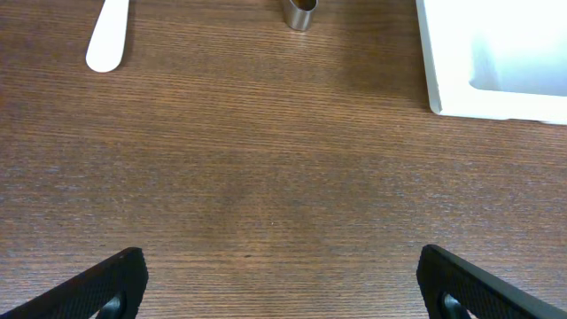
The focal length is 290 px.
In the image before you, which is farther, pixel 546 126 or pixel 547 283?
pixel 546 126

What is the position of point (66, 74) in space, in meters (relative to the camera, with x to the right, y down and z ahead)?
(-0.144, -0.057, 0.188)

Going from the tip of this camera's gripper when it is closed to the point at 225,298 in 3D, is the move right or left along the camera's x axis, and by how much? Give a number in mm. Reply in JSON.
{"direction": "left", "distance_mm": 32}

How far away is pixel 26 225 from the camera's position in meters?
0.160

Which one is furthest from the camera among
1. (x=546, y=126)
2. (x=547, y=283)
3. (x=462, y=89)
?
(x=546, y=126)

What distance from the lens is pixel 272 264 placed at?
6.51 inches

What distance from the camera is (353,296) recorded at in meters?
0.164

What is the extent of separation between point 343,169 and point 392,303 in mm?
83

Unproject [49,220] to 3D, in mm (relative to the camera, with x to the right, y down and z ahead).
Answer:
(-134, 34, 162)

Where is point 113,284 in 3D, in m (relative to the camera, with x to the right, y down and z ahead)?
(-0.047, 0.034, 0.078)

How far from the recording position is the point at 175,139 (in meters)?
0.182

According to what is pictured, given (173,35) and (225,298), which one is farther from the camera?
(173,35)

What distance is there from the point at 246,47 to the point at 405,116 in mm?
122

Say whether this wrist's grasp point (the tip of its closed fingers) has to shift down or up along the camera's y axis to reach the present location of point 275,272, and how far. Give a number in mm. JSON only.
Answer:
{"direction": "down", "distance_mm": 30}

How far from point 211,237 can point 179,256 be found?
0.020 meters

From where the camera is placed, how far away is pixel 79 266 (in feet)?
0.514

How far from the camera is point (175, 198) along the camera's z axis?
0.563 feet

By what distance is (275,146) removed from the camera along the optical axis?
7.32 inches

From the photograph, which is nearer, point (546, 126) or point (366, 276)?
point (366, 276)

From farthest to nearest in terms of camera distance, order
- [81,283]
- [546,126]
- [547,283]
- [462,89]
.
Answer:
[546,126], [547,283], [462,89], [81,283]

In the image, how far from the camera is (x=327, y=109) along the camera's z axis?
0.645ft

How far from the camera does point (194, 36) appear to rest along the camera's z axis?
0.671 feet

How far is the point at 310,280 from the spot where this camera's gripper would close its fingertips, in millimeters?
79

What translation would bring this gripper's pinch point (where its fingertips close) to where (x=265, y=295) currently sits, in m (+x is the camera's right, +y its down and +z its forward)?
(-0.010, 0.042, 0.065)

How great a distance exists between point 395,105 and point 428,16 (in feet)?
0.190

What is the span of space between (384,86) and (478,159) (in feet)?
0.267

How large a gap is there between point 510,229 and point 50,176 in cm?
28.7
